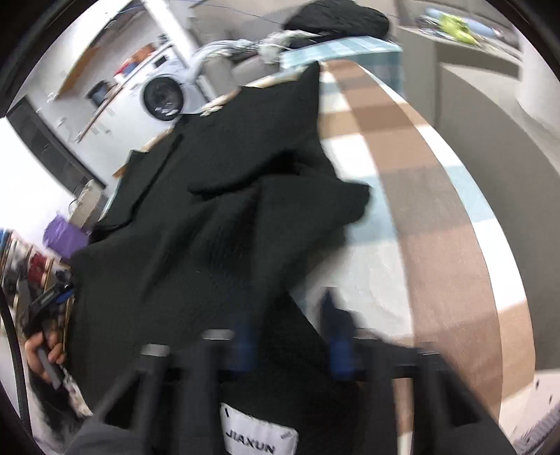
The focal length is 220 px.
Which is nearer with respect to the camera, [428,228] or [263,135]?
[428,228]

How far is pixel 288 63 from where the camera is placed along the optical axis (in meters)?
0.77

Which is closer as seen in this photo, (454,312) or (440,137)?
(454,312)

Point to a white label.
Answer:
(258,436)

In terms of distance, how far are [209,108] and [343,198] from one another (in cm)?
50.5

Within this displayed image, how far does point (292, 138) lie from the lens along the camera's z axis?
0.668 ft

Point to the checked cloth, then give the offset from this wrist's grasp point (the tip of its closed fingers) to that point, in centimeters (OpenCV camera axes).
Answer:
[419,209], offset (9.7, -6.1, 1.3)

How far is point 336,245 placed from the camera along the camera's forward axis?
0.15 m

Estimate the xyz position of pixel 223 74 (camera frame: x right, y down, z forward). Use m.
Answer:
(-0.512, -1.282, 1.226)

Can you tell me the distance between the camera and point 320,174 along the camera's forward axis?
171 millimetres

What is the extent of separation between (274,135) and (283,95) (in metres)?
0.16

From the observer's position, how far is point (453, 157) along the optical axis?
151mm

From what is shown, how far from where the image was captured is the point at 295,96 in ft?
0.80

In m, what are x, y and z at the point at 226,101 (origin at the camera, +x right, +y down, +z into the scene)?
(-0.153, -0.337, 0.423)

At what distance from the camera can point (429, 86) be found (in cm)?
43.7

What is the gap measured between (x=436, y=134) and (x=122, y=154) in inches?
123.48

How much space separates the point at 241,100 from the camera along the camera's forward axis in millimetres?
377

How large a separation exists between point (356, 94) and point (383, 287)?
0.28m

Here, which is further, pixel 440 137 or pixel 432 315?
pixel 440 137
